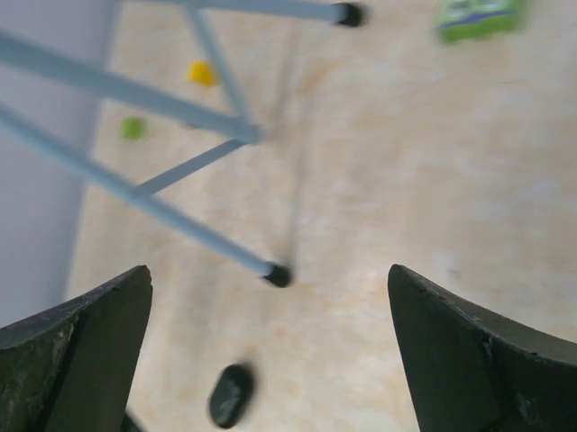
Operator: What distance is pixel (474, 280) from the camera at (cm)? Use a full sentence.
Robot: From the lens, pixel (474, 280) is about 24.8 cm away.
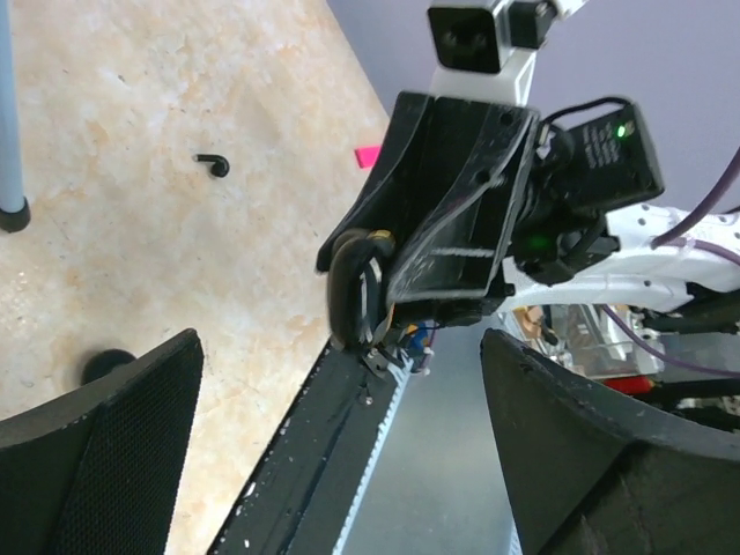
Operator: What distance is pixel (709, 231) from the camera at (cm)? Use a full sentence.
Robot: From the lens, pixel (709, 231) is about 43.2 cm away.
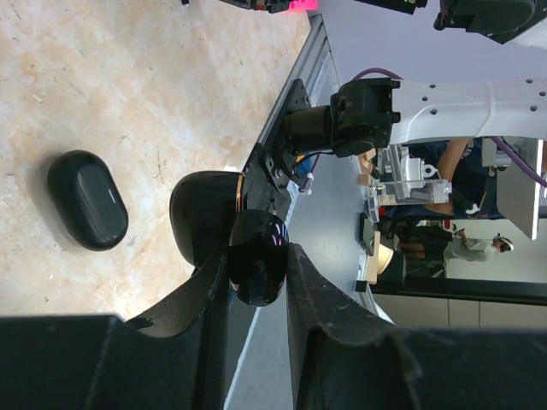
Operator: What distance is pixel (432, 345) from the camera at (cm)? Use a full sentence.
Robot: From the lens, pixel (432, 345) is about 3.4 cm away.
